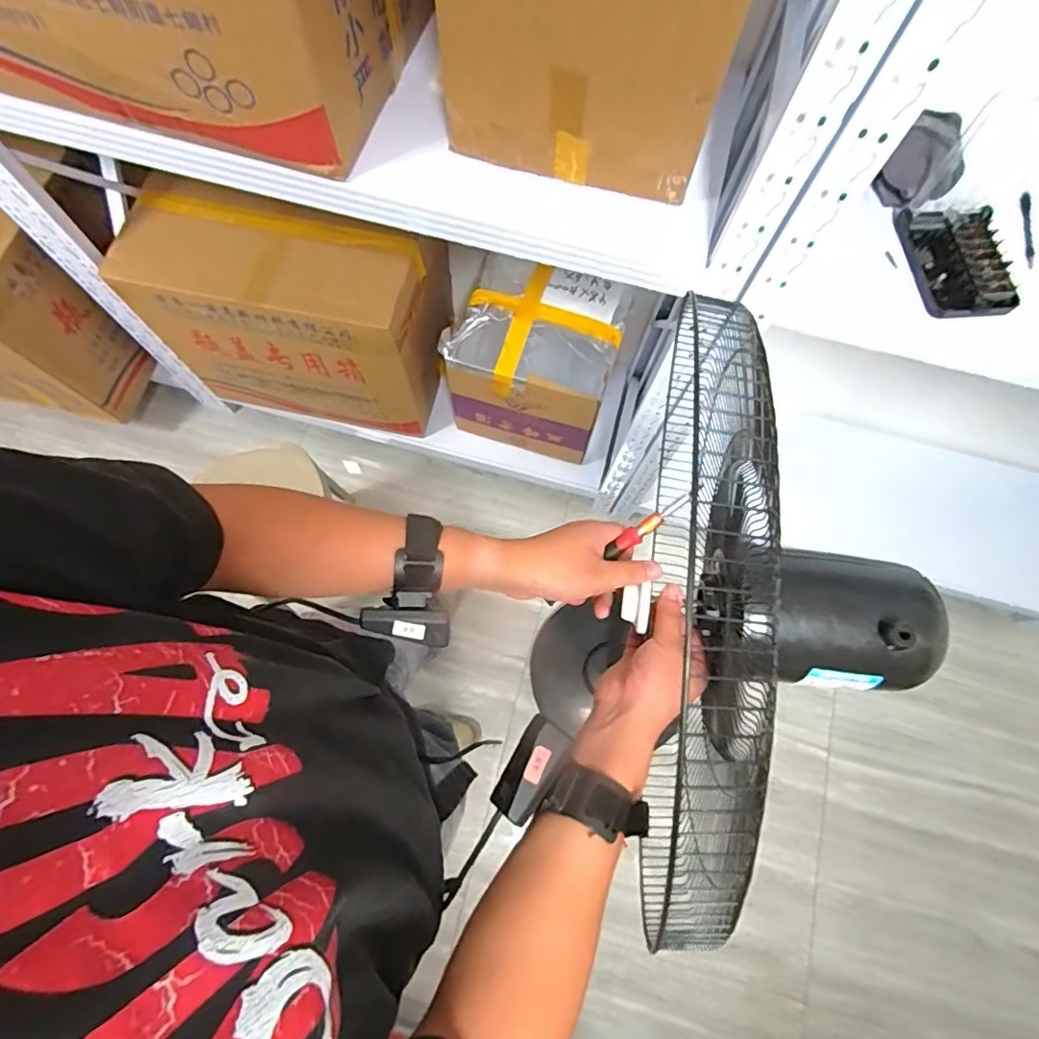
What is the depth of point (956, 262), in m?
0.687
